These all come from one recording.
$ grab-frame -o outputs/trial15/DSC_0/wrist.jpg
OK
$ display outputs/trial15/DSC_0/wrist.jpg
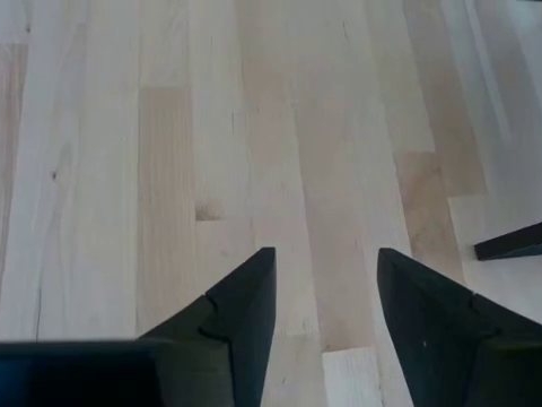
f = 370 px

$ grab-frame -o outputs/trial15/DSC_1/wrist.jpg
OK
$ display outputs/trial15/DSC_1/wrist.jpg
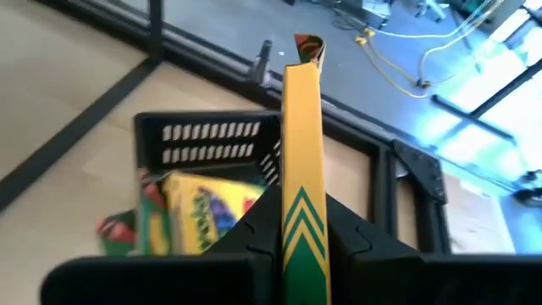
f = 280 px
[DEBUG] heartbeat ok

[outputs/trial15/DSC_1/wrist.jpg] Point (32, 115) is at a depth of 21.3 cm.
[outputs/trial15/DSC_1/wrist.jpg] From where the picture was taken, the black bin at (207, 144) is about 21.7 cm away.
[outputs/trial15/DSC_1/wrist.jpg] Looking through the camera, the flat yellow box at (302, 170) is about 7.2 cm away.
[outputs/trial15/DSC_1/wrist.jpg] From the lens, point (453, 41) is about 327.5 cm away.
